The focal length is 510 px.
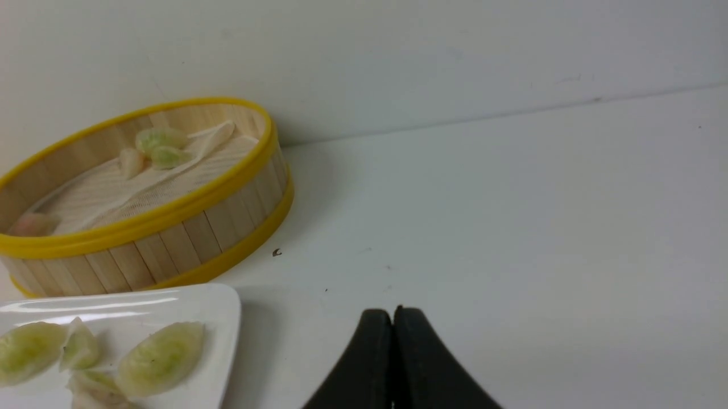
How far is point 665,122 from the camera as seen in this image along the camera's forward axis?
490mm

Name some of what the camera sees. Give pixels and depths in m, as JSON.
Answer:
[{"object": "glossy white square plate", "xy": [234, 335], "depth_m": 0.325}, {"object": "pale-green crescent dumplings", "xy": [164, 159], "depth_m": 0.537}, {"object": "yellow-rimmed bamboo steamer basket", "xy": [228, 228], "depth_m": 0.418}]

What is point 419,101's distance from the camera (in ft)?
1.865

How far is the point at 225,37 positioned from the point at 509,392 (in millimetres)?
446

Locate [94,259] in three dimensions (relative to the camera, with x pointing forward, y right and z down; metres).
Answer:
(0.378, -0.204, 0.034)

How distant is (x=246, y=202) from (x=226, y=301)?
9.9cm

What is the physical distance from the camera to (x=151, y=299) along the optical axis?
0.376 m

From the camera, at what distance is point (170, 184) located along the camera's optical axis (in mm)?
503

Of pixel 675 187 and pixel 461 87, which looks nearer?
pixel 675 187

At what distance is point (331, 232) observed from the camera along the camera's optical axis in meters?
0.444

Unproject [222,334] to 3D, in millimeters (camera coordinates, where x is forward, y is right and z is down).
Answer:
(340, -100, 79)

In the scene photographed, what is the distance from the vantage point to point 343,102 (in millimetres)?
575

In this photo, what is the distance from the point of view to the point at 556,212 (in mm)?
408

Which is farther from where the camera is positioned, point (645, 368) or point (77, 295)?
point (77, 295)

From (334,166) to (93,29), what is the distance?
0.952ft

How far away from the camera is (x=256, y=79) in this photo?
1.857 ft

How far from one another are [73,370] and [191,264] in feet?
0.349

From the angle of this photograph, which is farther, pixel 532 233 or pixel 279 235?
pixel 279 235
